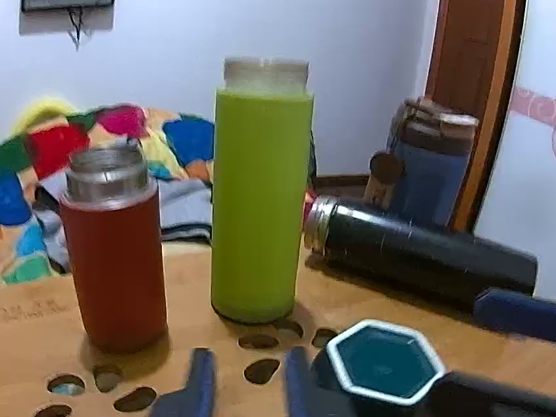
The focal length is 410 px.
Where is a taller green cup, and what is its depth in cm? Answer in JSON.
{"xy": [264, 107], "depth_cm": 22.2}
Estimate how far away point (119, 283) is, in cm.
23.3
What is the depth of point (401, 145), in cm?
33.9
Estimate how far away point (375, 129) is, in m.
2.387
